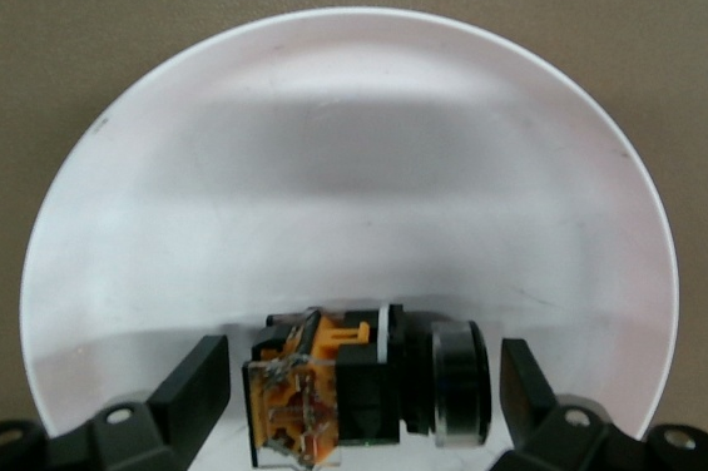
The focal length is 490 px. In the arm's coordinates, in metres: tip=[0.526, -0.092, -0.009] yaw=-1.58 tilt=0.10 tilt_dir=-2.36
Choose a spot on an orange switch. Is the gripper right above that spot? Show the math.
Orange switch: at (355, 381)
Spot straight below the gripper: (369, 352)
Error right in the picture ≈ -0.004 m
Error up in the picture ≈ 0.011 m, after correcting for the viewing angle (in raw pixels, the point is below the landing spot)
Picture right, in the arm's axes = (cos(yaw), sin(yaw)) = (cos(-1.58), sin(-1.58)) = (-0.009, -1.000)
Picture up, in the arm's axes = (-sin(yaw), cos(yaw)) = (1.000, -0.009)
Move = error right · picture right + error up · picture up = -0.004 · (-0.009, -1.000) + 0.011 · (1.000, -0.009) = (0.011, 0.004) m
Goal = tip + move = (0.526, -0.092) + (0.011, 0.004) = (0.537, -0.088) m
Distance to move = √(0.011² + 0.004²) = 0.012 m
Lined up (within 0.02 m)? 0.012 < 0.02, so yes
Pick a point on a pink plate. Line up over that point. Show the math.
Pink plate: at (347, 187)
Spot straight below the gripper: (369, 352)
Error right in the picture ≈ -0.005 m
Error up in the picture ≈ 0.059 m
Picture right, in the arm's axes = (cos(yaw), sin(yaw)) = (cos(-1.58), sin(-1.58)) = (-0.009, -1.000)
Picture up, in the arm's axes = (-sin(yaw), cos(yaw)) = (1.000, -0.009)
Move = error right · picture right + error up · picture up = -0.005 · (-0.009, -1.000) + 0.059 · (1.000, -0.009) = (0.059, 0.004) m
Goal = tip + move = (0.526, -0.092) + (0.059, 0.004) = (0.585, -0.088) m
Distance to move = √(0.059² + 0.004²) = 0.059 m
Lined up before the move (within 0.02 m)? 0.059 ≥ 0.02, so no
